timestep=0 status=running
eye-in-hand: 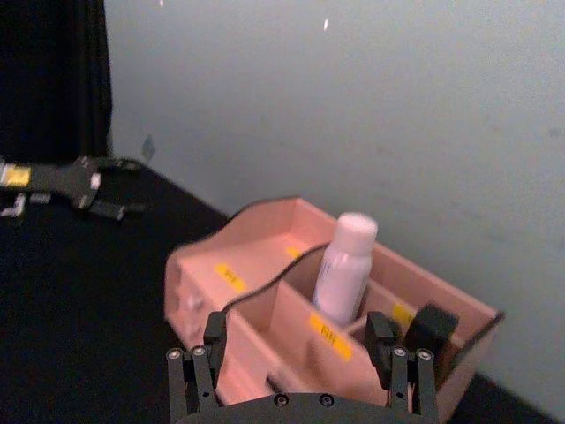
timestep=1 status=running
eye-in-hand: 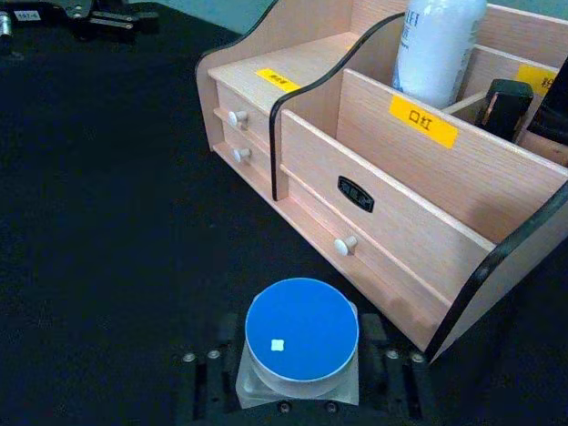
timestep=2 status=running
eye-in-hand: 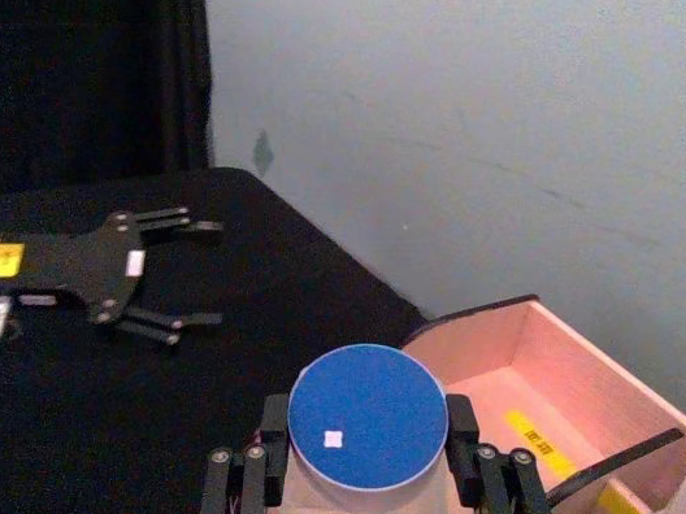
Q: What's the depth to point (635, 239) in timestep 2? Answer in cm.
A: 33.3 cm
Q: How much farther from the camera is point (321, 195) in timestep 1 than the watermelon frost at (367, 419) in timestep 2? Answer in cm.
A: 10.3 cm
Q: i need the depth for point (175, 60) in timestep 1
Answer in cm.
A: 54.9 cm
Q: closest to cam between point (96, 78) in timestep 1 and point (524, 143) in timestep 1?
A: point (524, 143) in timestep 1
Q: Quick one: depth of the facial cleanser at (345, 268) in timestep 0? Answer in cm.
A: 29.7 cm
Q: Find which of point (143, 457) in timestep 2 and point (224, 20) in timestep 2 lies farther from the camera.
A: point (224, 20) in timestep 2
